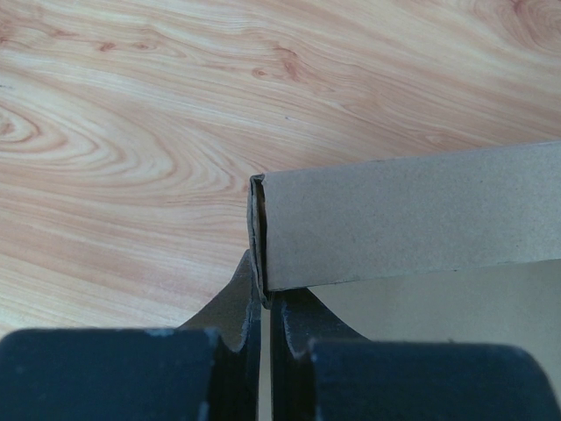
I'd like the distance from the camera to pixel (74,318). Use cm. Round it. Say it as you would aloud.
Twenty-one centimetres.
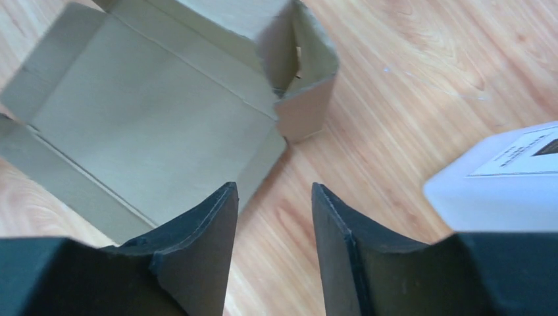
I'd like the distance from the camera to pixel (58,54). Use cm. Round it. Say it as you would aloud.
Twenty-six centimetres.
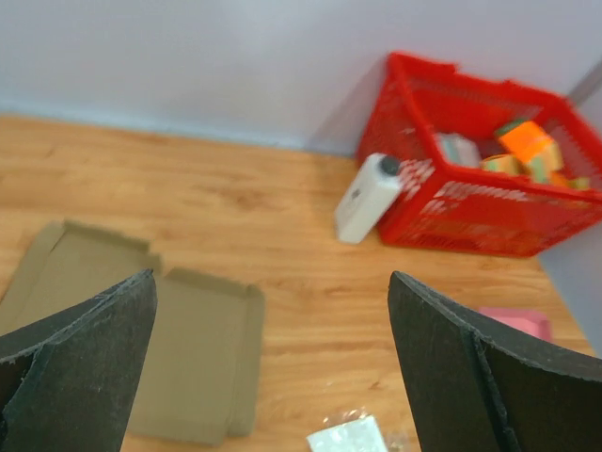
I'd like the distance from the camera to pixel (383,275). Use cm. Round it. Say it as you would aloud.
Seventy-five centimetres.
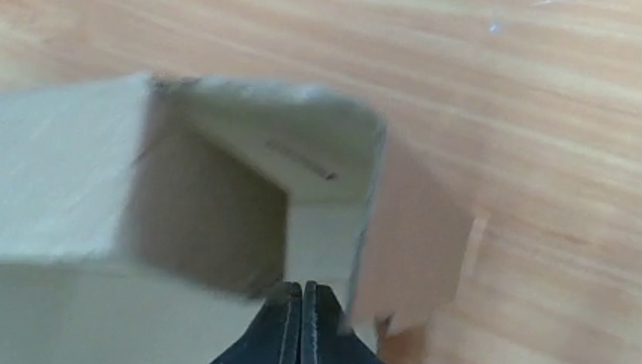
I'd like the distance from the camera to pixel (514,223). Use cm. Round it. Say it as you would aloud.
Twenty-two centimetres.
